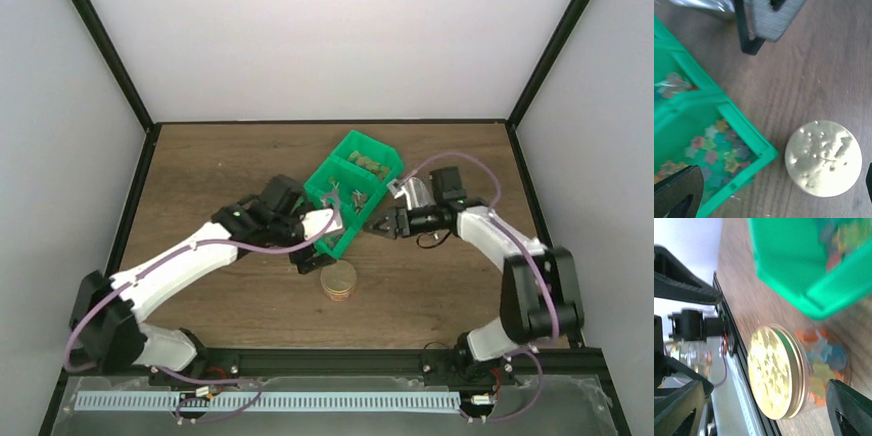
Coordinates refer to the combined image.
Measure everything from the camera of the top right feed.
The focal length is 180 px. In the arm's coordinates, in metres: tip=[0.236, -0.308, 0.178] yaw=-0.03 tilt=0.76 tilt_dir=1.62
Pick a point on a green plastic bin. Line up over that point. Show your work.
Green plastic bin: pixel (750, 131)
Going straight down, the gripper lands at: (792, 172)
Offset right in the image ~ -0.056 m
Offset up in the image ~ 0.052 m
Image right, in the arm's axes = (cos(yaw), sin(yaw)) = (cos(-0.03), sin(-0.03)) = (1.000, -0.030)
Image up, in the arm's axes = (-sin(yaw), cos(yaw)) = (0.030, 1.000)
Move = offset right * image right + offset up * image up = -0.056 * (1.000, -0.030) + 0.052 * (0.030, 1.000) = (-0.054, 0.054) m
New position = tip + move = (0.236, -0.308) + (-0.054, 0.054) = (0.182, -0.254) m
Length of the move = sqrt((-0.054)**2 + 0.054**2) = 0.076 m
Lined up before the move (within 0.02 m)? 0.076 >= 0.02, so no
